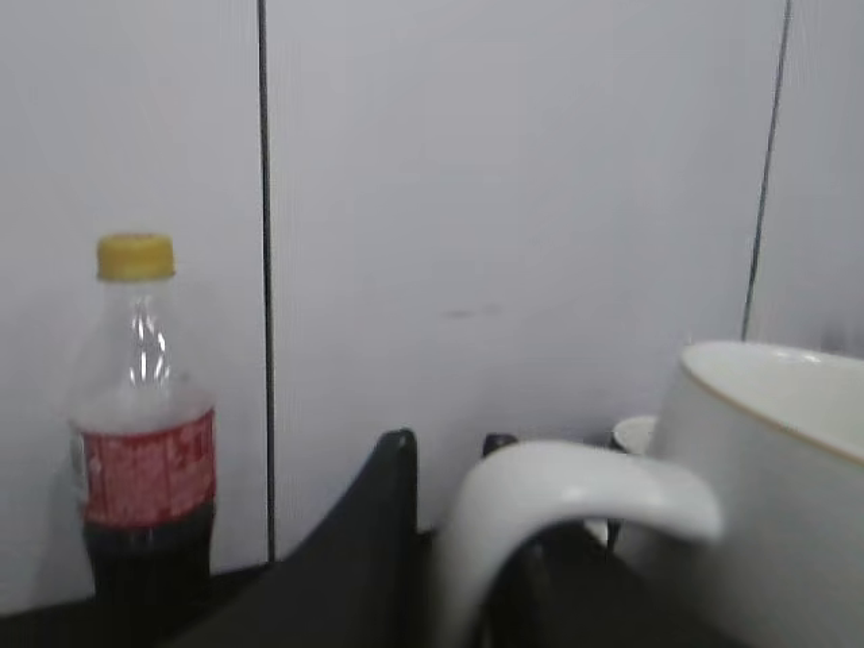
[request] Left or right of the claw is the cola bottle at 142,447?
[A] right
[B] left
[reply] B
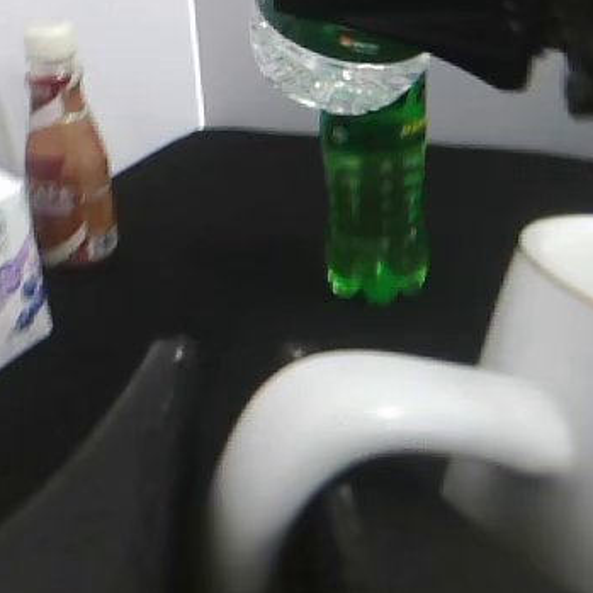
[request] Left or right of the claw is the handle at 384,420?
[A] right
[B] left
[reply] A
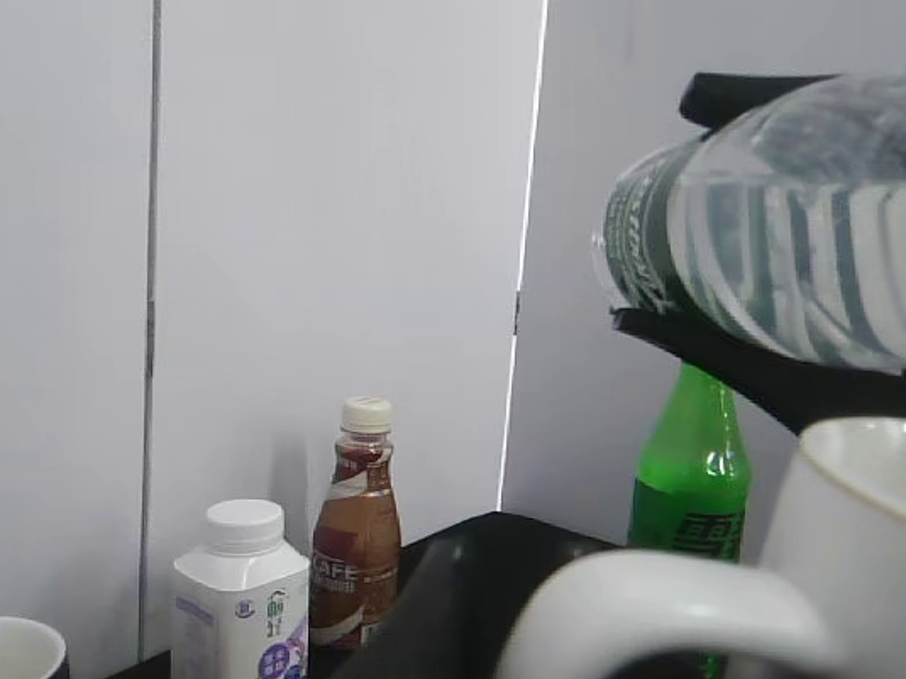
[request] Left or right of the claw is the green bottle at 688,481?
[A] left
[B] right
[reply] B
